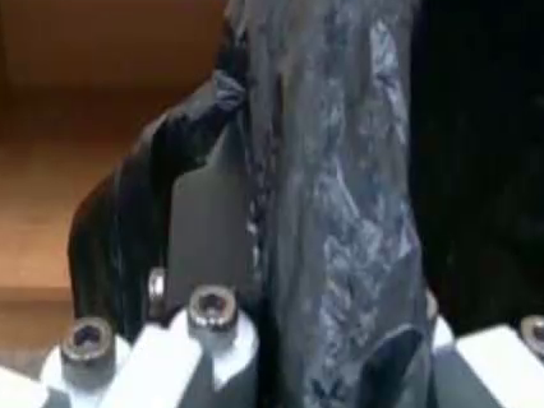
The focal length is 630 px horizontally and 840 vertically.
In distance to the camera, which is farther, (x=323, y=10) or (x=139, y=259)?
(x=139, y=259)

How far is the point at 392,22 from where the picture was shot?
10.4cm

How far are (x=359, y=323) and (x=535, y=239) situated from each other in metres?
0.141

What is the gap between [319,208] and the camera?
0.094m

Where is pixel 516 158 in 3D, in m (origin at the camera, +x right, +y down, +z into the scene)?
(0.077, -0.011, 0.205)

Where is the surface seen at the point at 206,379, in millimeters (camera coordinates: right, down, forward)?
(-10, 19, 89)

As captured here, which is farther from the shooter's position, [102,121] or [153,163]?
[102,121]

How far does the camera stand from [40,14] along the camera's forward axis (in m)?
0.744

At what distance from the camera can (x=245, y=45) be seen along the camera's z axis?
0.439 feet

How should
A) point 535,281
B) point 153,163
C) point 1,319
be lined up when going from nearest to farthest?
point 153,163 → point 535,281 → point 1,319

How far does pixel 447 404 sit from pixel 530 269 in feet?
0.438

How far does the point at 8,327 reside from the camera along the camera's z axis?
1.888 feet

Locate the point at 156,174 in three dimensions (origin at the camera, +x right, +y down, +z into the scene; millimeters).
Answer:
(-27, -5, 142)

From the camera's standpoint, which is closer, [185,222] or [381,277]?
[381,277]

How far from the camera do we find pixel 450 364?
0.295ft

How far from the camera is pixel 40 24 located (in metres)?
0.749

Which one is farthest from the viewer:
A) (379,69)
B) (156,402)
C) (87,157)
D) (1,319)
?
(87,157)

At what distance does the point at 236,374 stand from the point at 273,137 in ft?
0.114

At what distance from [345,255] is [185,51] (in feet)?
2.356

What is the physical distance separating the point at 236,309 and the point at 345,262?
0.019 metres

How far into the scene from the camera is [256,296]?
0.104 m

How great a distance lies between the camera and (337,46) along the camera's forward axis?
10.1 centimetres
